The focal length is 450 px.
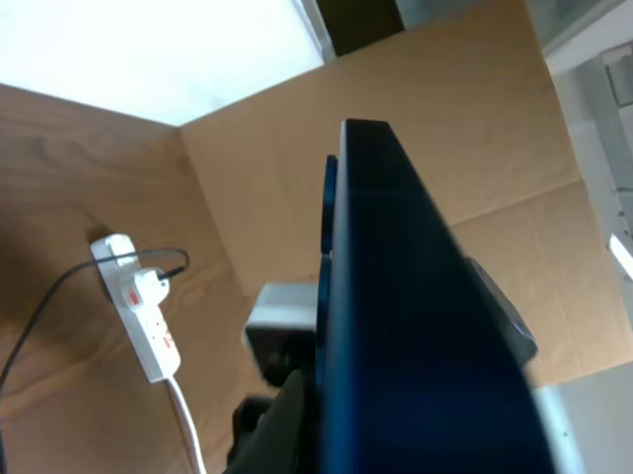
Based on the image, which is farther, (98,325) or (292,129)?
(292,129)

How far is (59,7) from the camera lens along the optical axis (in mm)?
458

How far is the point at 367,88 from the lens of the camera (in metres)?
0.933

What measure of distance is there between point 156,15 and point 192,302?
0.472 meters

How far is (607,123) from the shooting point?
3.080 m

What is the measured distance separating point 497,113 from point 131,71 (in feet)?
2.206

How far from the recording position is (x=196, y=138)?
1.033 metres

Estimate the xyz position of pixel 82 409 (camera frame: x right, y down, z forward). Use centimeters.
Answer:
(-25.3, 18.8, 50.6)

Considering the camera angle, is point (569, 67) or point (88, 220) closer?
point (88, 220)

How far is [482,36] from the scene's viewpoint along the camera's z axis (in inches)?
34.35

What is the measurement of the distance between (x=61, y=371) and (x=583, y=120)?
3.701 metres

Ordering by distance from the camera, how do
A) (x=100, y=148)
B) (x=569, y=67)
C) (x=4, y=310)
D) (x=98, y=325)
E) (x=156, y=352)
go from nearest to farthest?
1. (x=4, y=310)
2. (x=98, y=325)
3. (x=156, y=352)
4. (x=100, y=148)
5. (x=569, y=67)

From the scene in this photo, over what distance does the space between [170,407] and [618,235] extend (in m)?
3.452

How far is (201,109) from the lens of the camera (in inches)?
37.99

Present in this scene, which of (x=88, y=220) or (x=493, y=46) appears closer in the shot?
(x=88, y=220)

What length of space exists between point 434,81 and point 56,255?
73.5 cm

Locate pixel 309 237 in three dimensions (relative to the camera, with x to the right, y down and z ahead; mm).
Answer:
(-13, 0, 1007)

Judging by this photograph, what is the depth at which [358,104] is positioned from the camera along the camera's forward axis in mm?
942

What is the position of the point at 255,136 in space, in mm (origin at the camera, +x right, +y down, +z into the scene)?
(-132, -219, 1000)

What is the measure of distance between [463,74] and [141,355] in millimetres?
771

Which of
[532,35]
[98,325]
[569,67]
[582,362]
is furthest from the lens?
[569,67]

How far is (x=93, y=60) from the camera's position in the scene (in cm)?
59.4

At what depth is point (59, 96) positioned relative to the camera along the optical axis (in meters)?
0.658
